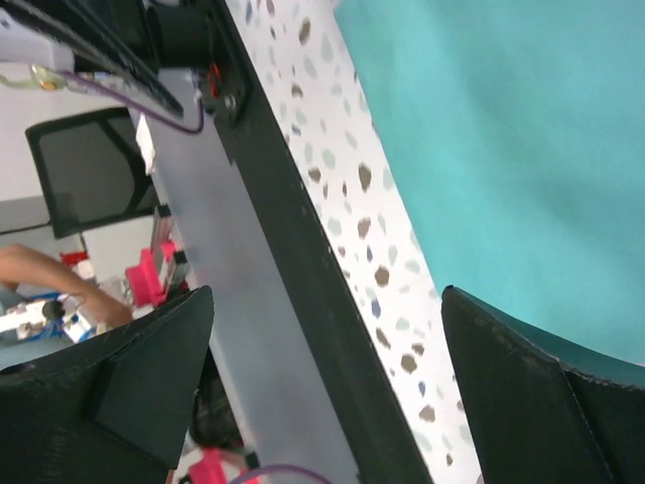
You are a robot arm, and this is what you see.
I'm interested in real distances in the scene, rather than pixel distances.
distance the spot at (274, 200) and the spot at (273, 36)
=> 15.4 centimeters
Does the spot at (537, 140) lie farther from the camera than the spot at (375, 358)? Reply YES or NO.
=> NO
Quick one: how much further out is the spot at (209, 432) than the spot at (80, 461)?
=> 86.3 centimeters
Would you say the spot at (273, 36) is behind the spot at (274, 200), depth-wise, from the camera's view? Reply YES or NO.
=> NO
What's the camera's distance to the spot at (601, 326)?
=> 16.8 centimeters
Q: distance between the spot at (80, 461) and the spot at (375, 358)?
=> 28.8 centimeters
